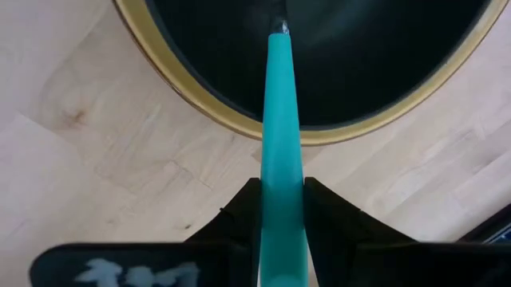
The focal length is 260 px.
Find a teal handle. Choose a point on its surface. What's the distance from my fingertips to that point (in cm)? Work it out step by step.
Where the fingertips would meet: at (281, 188), depth ~ 10.9 cm
Teal handle: at (283, 232), depth ~ 9.5 cm
Ahead = object depth - fingertip depth = 9.5 - 10.9 = -1.4 cm
Right of the fingertips ~ -0.1 cm
Down from the fingertips ~ 1.4 cm
Distance = sqrt(ahead**2 + right**2 + down**2) = sqrt((-1.4)**2 + (-0.1)**2 + 1.4**2) = 2.0 cm
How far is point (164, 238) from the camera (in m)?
0.243
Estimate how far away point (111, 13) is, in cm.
15.0
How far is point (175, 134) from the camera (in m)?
0.196
